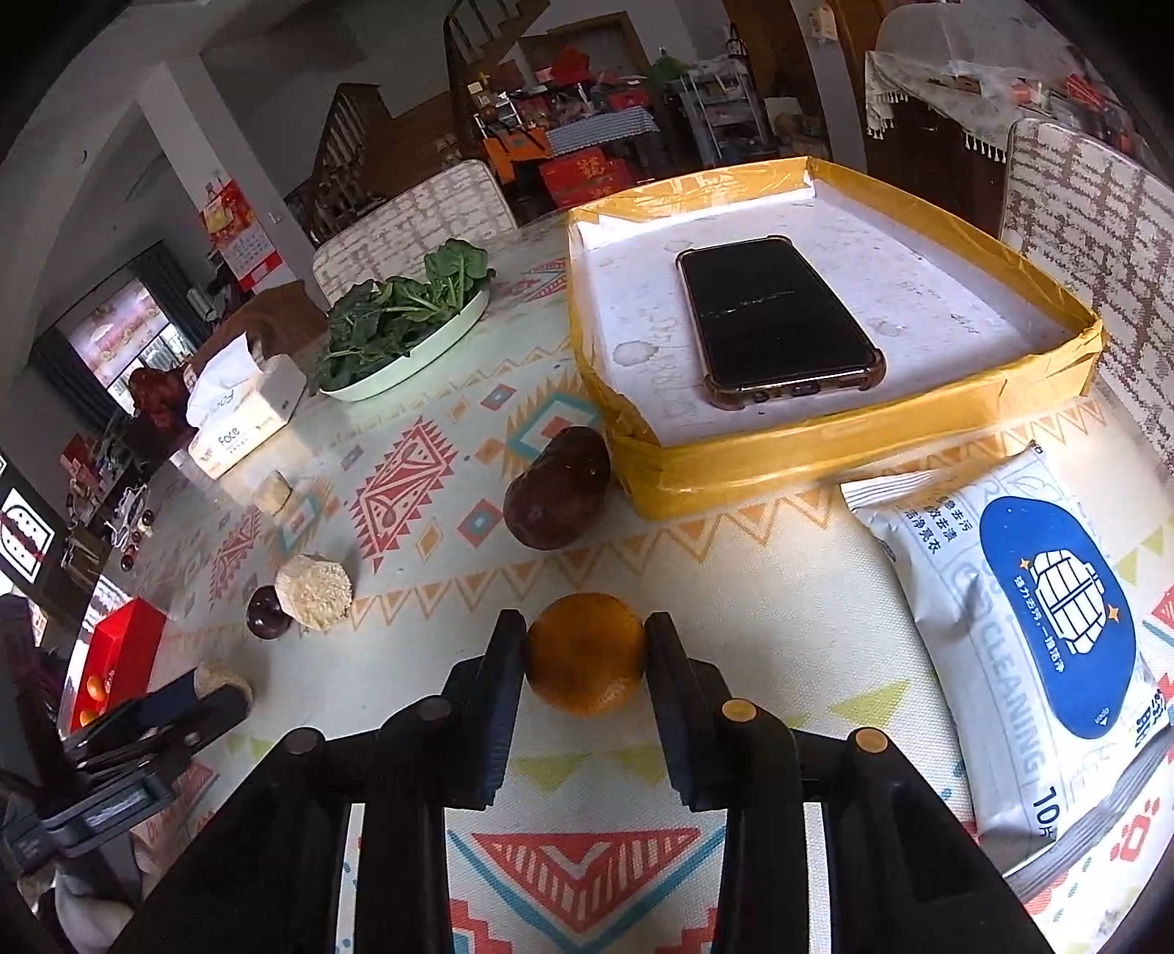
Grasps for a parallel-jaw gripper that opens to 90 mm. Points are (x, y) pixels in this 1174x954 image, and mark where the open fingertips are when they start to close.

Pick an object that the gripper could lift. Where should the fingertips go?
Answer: [[299, 664], [352, 542]]

